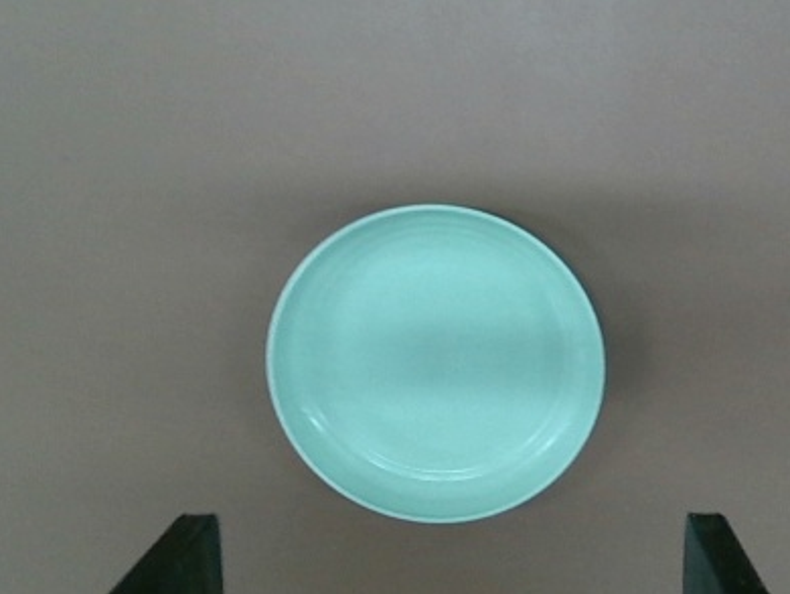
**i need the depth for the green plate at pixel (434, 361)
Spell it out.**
forty-eight centimetres

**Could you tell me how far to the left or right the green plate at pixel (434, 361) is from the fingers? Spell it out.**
three centimetres to the left

